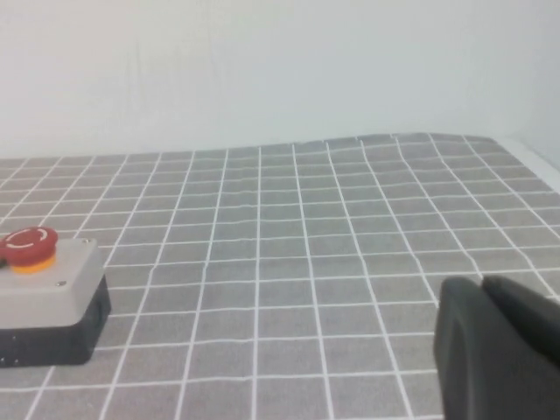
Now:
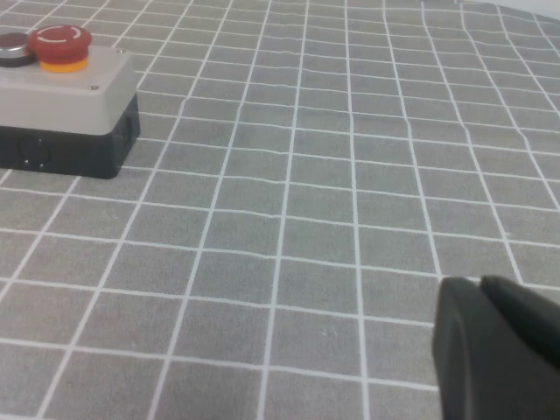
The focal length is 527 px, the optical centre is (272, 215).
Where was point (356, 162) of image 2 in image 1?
[319, 307]
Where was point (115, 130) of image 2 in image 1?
[84, 316]
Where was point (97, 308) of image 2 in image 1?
out of view
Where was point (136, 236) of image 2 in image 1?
out of view
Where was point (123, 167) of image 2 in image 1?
[96, 349]
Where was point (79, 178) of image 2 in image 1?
[53, 368]
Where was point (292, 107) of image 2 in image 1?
[254, 259]
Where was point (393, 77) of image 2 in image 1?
[344, 216]
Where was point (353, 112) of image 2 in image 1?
[312, 256]
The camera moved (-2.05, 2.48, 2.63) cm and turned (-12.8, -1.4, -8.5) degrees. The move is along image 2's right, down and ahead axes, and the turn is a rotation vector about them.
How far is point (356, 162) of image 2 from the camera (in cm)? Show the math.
Same point in image 1: (319, 307)
Lens distortion: small
Without the rotation = (319, 307) rotated by (12.8, 1.4, 8.5) degrees = (326, 196)
Parallax in y = 196 - 162 = 34 px
Pixels from centre = 196 - 215 = -19 px
Depth = (focal length * move down - pixels from centre * move ahead) / parallax = (527 * 2.48 - (-19) * 2.63) / 34 = (1306.96 - (-49.97)) / 34 = 1356.93 / 34 = 39.9 cm
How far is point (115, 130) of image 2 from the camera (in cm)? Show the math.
Same point in image 1: (84, 316)
Lens distortion: small
Without the rotation = (84, 316) rotated by (12.8, 1.4, 8.5) degrees = (97, 170)
Parallax in y = 170 - 130 = 40 px
Pixels from centre = 170 - 215 = -45 px
Depth = (focal length * move down - pixels from centre * move ahead) / parallax = (527 * 2.48 - (-45) * 2.63) / 40 = (1306.96 - (-118.35)) / 40 = 1425.31 / 40 = 35.6 cm
